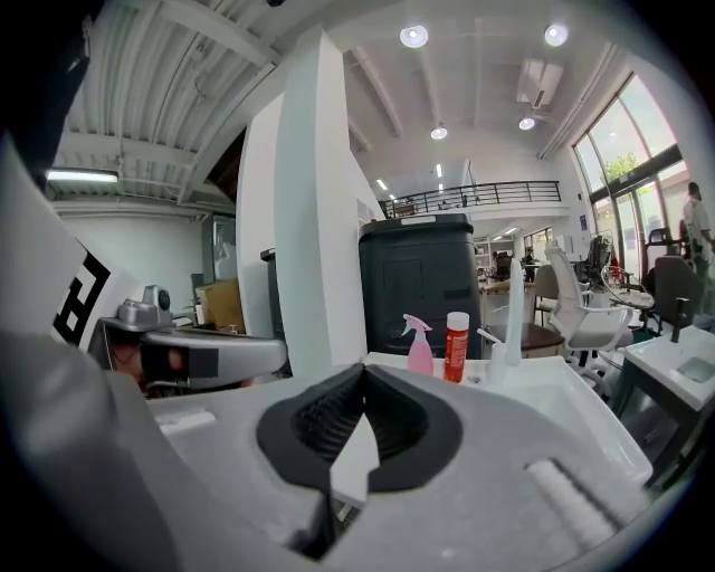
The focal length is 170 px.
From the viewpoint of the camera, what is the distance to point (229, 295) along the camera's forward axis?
113.5 centimetres

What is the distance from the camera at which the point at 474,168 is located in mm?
4105

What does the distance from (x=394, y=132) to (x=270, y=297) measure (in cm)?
593.8

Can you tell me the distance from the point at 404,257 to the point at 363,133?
589.7 cm

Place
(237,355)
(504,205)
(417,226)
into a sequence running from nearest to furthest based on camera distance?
(237,355)
(417,226)
(504,205)

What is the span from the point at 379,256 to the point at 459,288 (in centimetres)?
36.4

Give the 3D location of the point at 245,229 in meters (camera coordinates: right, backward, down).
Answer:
(-0.885, -1.123, -0.409)

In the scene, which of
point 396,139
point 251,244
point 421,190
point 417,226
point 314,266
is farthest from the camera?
point 421,190

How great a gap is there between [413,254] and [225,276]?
6.888ft

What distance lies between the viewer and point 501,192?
3.844 meters

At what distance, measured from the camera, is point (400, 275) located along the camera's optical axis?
2.254ft

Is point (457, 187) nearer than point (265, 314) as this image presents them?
No

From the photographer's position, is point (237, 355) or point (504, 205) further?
point (504, 205)

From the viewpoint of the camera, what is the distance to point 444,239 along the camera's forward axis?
25.25 inches

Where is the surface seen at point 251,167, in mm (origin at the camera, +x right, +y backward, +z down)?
(-910, -1112, -974)

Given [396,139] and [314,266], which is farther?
[396,139]

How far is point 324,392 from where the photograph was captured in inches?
2.62

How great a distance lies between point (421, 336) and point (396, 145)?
630.2 centimetres

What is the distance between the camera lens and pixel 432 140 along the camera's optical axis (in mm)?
4156

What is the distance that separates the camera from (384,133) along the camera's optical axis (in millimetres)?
4260

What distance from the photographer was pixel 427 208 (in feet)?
16.696

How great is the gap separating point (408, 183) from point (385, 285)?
19.883ft

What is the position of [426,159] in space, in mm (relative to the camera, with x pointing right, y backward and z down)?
(2139, -4564, -4011)
